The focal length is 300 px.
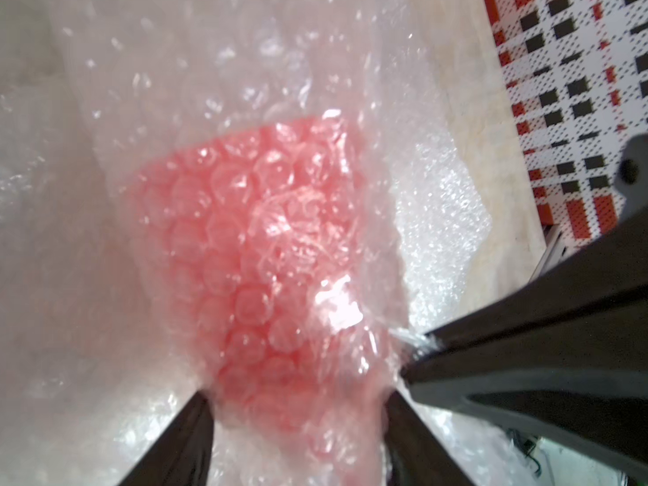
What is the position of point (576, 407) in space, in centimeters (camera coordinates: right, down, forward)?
(7.3, 4.5, 9.6)

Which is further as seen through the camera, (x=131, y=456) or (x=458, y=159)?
(x=458, y=159)

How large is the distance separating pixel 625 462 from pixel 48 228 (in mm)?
200

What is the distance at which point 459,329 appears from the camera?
9.5 centimetres

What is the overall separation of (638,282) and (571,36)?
1.787 feet

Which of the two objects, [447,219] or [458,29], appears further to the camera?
[458,29]

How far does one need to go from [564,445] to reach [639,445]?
0.056 ft

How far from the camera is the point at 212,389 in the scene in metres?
0.096

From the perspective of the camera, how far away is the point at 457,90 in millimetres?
357

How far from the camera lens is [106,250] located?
0.119 m

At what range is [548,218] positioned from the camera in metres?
0.569

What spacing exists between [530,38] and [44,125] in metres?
0.613

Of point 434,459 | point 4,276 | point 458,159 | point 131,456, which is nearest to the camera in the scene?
point 434,459

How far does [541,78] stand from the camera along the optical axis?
491mm

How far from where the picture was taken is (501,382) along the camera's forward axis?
8.4cm

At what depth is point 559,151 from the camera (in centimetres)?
51.8

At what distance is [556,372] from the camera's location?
0.253ft

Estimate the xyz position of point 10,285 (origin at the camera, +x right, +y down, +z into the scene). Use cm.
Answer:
(-11.7, 1.5, 10.0)

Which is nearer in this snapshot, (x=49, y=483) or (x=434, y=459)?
(x=434, y=459)

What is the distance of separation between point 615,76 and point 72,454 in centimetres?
66.3

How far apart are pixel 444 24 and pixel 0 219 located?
422 millimetres

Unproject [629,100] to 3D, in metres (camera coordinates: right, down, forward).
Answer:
(0.412, -0.183, 0.446)

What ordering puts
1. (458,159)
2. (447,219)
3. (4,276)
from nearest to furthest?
(4,276), (447,219), (458,159)
